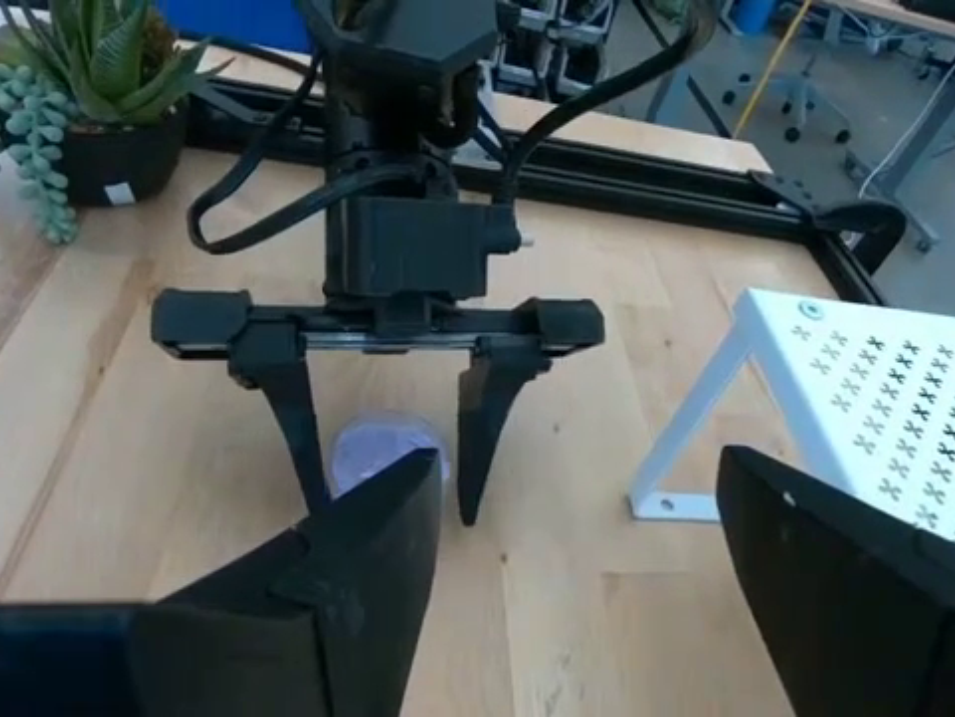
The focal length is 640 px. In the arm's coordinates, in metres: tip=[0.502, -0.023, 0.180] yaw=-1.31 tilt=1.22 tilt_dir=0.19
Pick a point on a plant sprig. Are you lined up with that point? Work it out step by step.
Plant sprig: at (70, 82)
Spot straight below the gripper: below the picture
Gap right in the picture ~ -0.226 m
Gap up in the picture ~ 0.261 m
Picture right, in the arm's axes = (cos(yaw), sin(yaw)) = (cos(-1.31), sin(-1.31)) = (0.258, -0.966)
Picture up, in the arm's axes = (-sin(yaw), cos(yaw)) = (0.966, 0.258)
Move = gap right * picture right + gap up * picture up = -0.226 * (0.258, -0.966) + 0.261 * (0.966, 0.258) = (0.194, 0.286) m
Goal = tip + move = (0.502, -0.023) + (0.194, 0.286) = (0.696, 0.263) m
Distance to move = sqrt(0.194**2 + 0.286**2) = 0.346 m
Lined up (within 0.02 m)? 0.346 >= 0.02, so no
